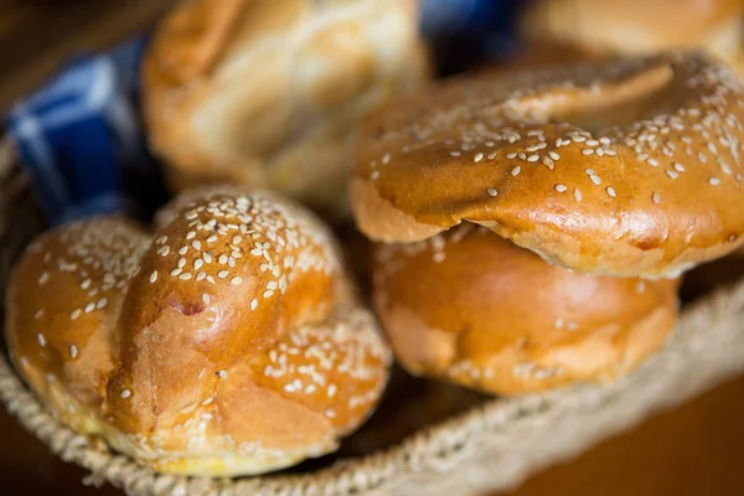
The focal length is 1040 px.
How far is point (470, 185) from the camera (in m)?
0.261
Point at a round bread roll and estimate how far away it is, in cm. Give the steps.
Location: (512, 315)
Endpoints: (373, 293), (668, 335)
Size in pixels = sqrt((668 - 373)**2 + (335 - 293)**2) = 298 px
Real size ~ 8.3 cm
Depth = focal length * real size / size in pixels = 1040 * 8.3 / 298 = 29.0 cm
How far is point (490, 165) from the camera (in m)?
0.262
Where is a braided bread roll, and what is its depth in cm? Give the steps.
Location: (200, 334)
Endpoints: (6, 304), (389, 360)
Size in pixels = sqrt((389 - 6)**2 + (360 - 304)**2) = 387 px
Real size ~ 10.2 cm
Depth = focal length * real size / size in pixels = 1040 * 10.2 / 387 = 27.4 cm
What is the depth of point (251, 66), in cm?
33.7
